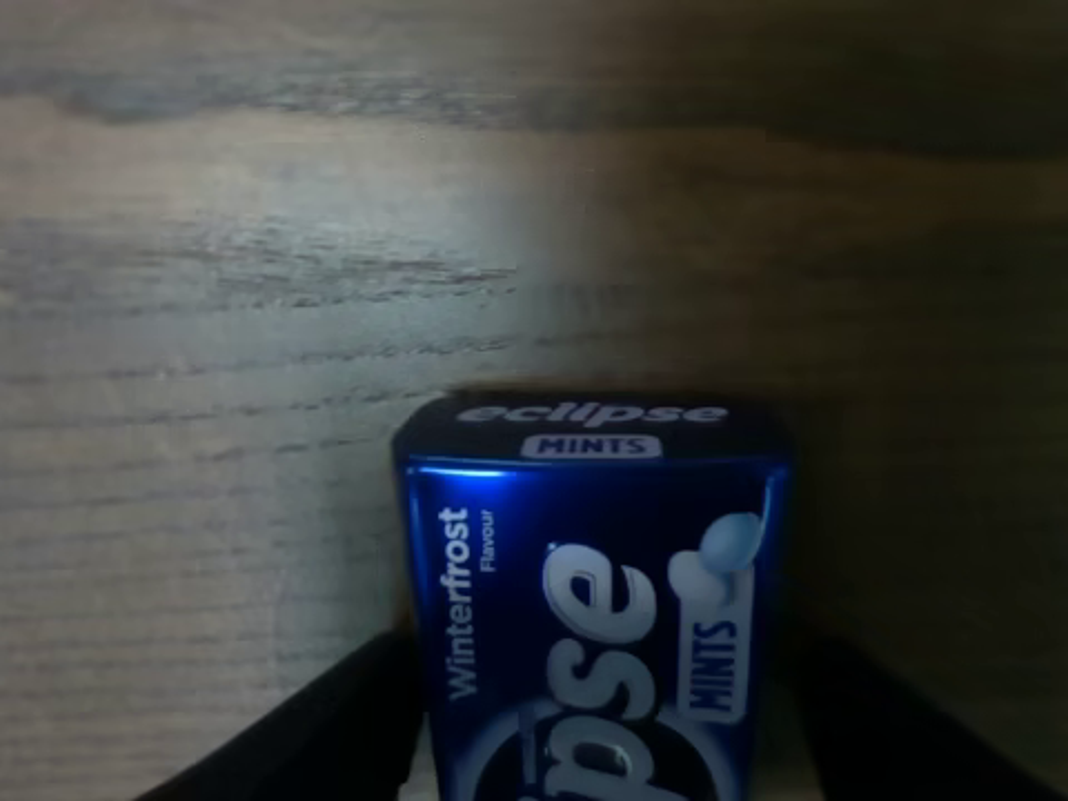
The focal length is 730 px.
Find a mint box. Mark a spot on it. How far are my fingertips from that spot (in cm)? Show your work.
Where the fingertips would meet: pixel (621, 631), depth: about 9.9 cm
Mint box: pixel (597, 584), depth: about 7.0 cm
Forward = object depth - fingertip depth = 7.0 - 9.9 = -2.9 cm
Right of the fingertips: about -0.2 cm
Down from the fingertips: about -1.3 cm
Straight-line distance = sqrt(forward^2 + right^2 + down^2) = sqrt((-2.9)^2 + (-0.2)^2 + (-1.3)^2) = 3.2 cm
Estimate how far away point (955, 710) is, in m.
0.101
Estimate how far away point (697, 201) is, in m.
0.083
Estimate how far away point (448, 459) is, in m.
0.068
